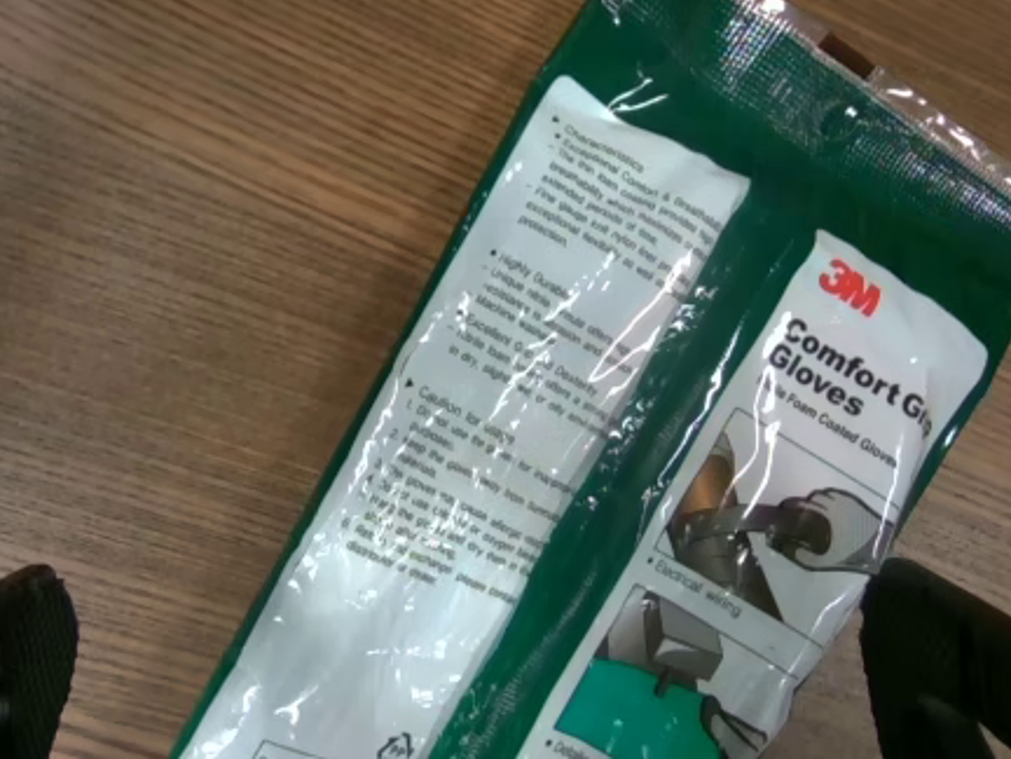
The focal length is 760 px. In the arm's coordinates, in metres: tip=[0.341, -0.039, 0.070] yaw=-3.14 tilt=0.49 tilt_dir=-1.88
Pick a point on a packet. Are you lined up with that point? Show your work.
Packet: pixel (684, 383)
Spot straight below the gripper: (411, 499)
Offset right in the picture ≈ 0.063 m
Offset up in the picture ≈ 0.026 m
Picture right, in the arm's axes = (cos(yaw), sin(yaw)) = (cos(-3.14), sin(-3.14)) = (-1.000, -0.002)
Picture up, in the arm's axes = (-sin(yaw), cos(yaw)) = (0.002, -1.000)
Move = offset right * picture right + offset up * picture up = 0.063 * (-1.000, -0.002) + 0.026 * (0.002, -1.000) = (-0.063, -0.026) m
New position = tip + move = (0.341, -0.039) + (-0.063, -0.026) = (0.278, -0.065) m
Distance to move = sqrt((-0.063)^2 + (-0.026)^2) = 0.068 m
Lined up (within 0.02 m)? 0.068 >= 0.02, so no
